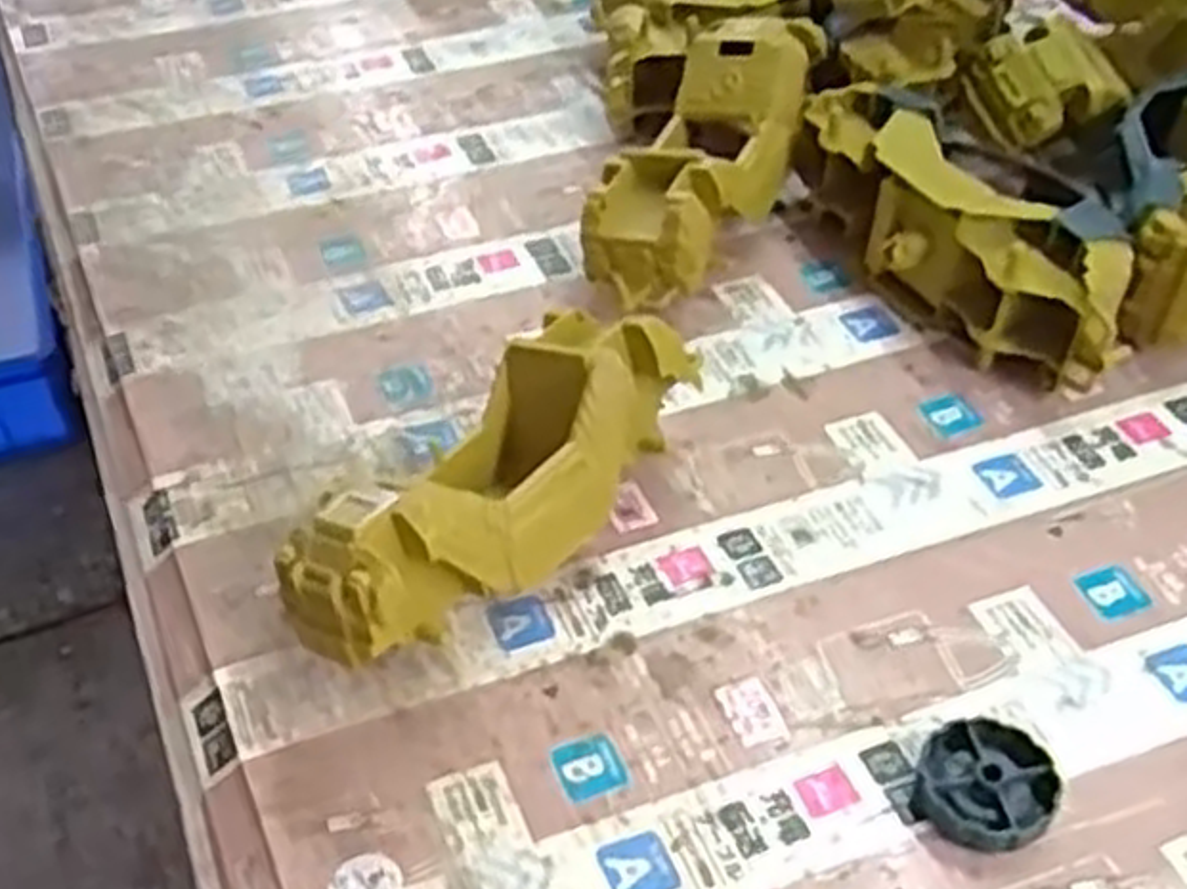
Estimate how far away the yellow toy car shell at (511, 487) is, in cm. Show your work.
Opposite edges: (306, 648), (674, 330)
True size ≈ 16.3 cm
Apparent size = sqrt((674 - 306)^2 + (648 - 330)^2) = 486 px
Focal length ≈ 1350 px
Depth = focal length * true size / apparent size = 1350 * 16.3 / 486 = 45.3 cm
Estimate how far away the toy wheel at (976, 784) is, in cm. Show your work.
Opposite edges: (912, 786), (1062, 786)
True size ≈ 4.4 cm
Apparent size = 1062 - 912 = 150 px
Depth = focal length * true size / apparent size = 1350 * 4.4 / 150 = 39.6 cm
